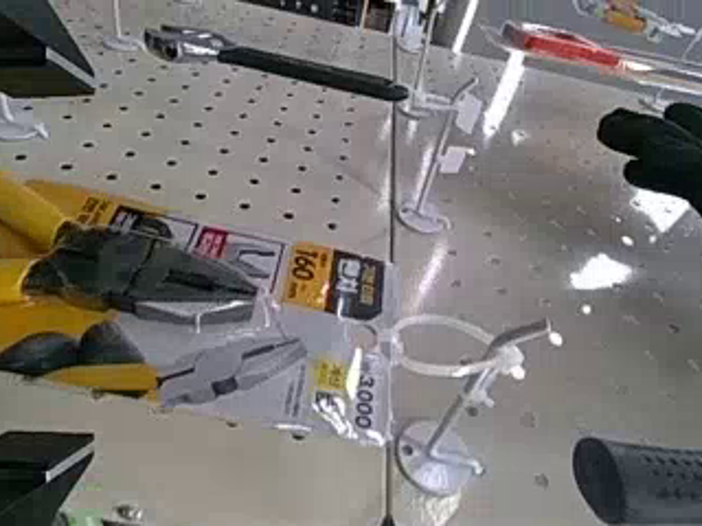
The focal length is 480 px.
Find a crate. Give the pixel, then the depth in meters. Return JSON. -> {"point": null, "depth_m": null}
Measure how far pixel (86, 115) and pixel (207, 395) are from each other. Use meters. Return JSON. -> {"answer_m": 0.299}
Not the pixel distance, the real one: how far is pixel (670, 338) from the white hook at (448, 421)? Use meters. Return JSON. -> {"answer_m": 0.200}
distance from camera to pixel (224, 176)? Use meters. Return JSON. -> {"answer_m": 0.320}
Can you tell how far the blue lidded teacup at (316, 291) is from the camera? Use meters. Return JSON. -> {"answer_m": null}
